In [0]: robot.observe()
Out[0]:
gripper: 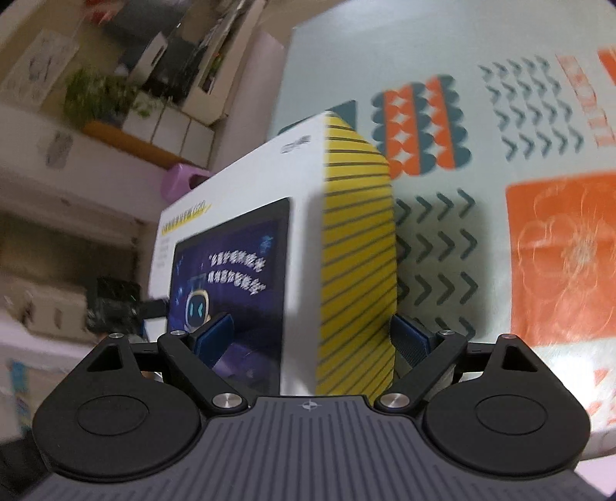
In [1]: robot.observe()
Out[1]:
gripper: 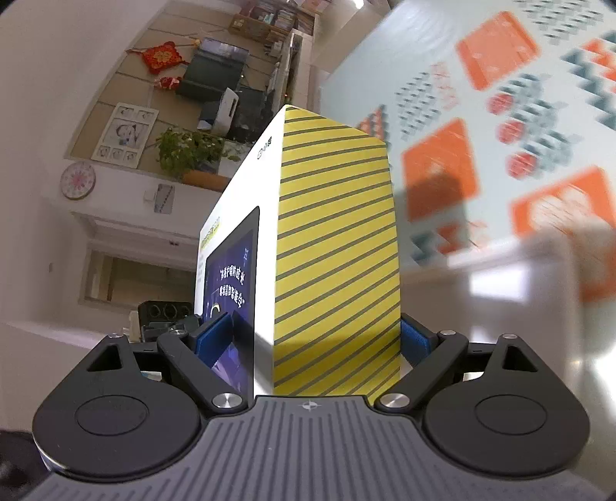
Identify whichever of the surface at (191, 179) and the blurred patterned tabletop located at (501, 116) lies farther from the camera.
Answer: surface at (191, 179)
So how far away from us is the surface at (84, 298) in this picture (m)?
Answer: 2.45
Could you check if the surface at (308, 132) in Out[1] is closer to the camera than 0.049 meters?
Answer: no
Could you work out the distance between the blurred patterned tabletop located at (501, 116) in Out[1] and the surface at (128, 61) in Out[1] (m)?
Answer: 3.45
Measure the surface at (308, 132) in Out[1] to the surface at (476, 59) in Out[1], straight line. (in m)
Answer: 0.29
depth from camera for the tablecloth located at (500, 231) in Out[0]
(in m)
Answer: 0.14
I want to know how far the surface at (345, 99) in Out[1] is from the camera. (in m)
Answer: 0.51
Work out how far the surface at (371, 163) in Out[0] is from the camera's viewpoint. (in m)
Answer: 0.15
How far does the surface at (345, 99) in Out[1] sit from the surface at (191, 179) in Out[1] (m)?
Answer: 1.98
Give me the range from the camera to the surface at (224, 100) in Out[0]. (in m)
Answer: 2.01
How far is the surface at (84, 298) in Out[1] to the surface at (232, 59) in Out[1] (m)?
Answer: 3.25
